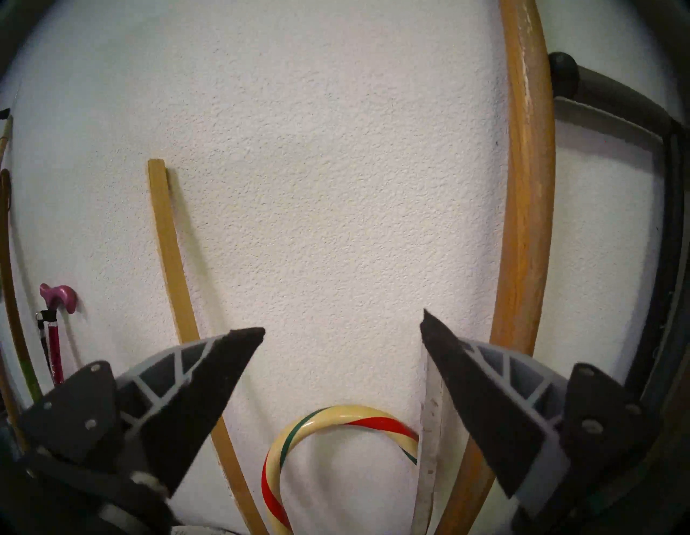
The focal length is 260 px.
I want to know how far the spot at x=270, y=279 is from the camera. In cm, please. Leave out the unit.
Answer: 28.8
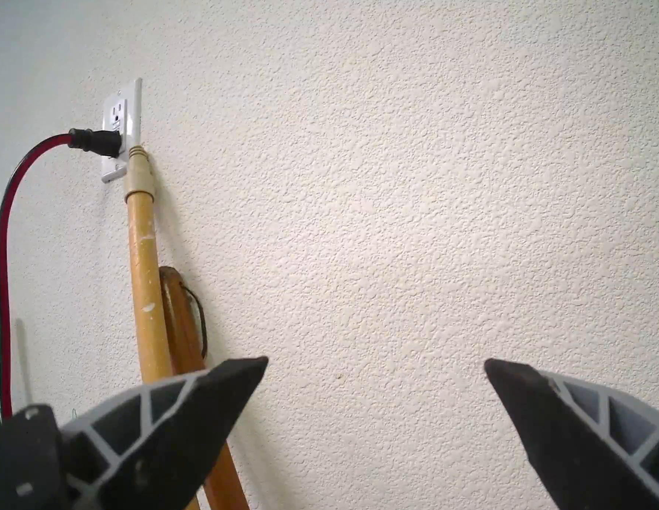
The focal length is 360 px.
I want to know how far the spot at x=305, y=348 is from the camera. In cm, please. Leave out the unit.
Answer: 30.4
